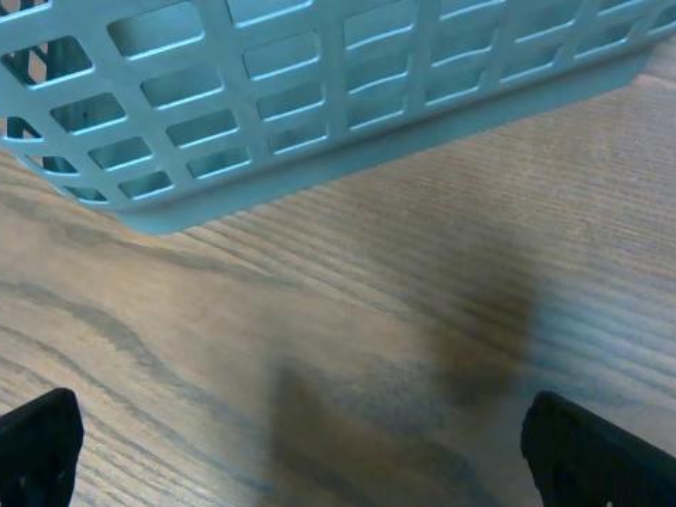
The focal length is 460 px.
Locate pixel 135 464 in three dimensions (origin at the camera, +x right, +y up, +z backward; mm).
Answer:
(-85, -88, -184)

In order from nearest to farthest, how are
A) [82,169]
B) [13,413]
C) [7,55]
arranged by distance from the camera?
1. [13,413]
2. [7,55]
3. [82,169]

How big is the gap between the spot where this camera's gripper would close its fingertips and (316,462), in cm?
9.8

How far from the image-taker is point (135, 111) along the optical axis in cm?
15.1

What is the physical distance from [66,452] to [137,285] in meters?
0.150

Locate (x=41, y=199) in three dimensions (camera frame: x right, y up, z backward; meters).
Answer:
(-0.180, 0.033, -0.261)

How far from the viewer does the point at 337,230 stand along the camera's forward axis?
9.16 inches

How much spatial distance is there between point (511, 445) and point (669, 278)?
102 mm

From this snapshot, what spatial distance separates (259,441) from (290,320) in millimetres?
54

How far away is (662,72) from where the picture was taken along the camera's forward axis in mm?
267

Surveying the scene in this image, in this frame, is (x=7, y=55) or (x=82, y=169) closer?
(x=7, y=55)

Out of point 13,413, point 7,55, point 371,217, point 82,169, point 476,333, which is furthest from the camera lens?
point 371,217

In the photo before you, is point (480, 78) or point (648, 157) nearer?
point (480, 78)

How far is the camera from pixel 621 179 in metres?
0.234

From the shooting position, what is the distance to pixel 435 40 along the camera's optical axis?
17.0cm

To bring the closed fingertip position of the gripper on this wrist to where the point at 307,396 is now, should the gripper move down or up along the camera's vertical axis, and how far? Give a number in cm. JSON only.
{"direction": "down", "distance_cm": 2.7}

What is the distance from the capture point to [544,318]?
0.202 meters

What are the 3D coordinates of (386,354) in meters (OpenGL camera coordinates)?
(0.020, -0.043, -0.199)

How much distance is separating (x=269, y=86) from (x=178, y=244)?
0.363 ft

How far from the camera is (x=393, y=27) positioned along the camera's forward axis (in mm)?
167

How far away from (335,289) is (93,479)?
0.132m

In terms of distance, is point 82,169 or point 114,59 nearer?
point 114,59

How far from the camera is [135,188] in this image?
0.645ft

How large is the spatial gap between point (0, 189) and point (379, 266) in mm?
240

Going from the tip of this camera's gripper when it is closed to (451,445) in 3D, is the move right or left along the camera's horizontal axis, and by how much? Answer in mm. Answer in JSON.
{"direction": "right", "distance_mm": 52}

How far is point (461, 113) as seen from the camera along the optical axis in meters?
0.229

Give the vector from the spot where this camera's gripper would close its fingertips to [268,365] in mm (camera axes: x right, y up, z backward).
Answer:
(-22, -16, -106)
